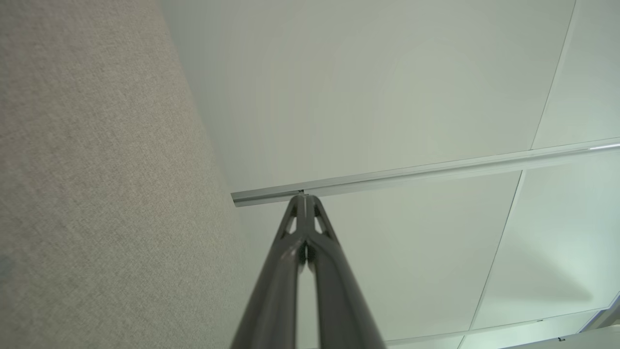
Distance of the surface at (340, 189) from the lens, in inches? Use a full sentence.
The estimated depth of the surface at (340, 189) from the camera is 28.1in.
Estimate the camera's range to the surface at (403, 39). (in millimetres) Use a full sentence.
The estimated depth of the surface at (403, 39) from the camera is 521mm.
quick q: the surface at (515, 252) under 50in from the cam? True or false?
true
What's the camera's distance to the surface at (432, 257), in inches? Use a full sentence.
The distance between the lens and the surface at (432, 257) is 33.2in.
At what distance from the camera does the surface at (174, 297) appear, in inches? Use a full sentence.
The surface at (174, 297) sits 9.0in from the camera.
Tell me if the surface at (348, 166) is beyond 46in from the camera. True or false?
false
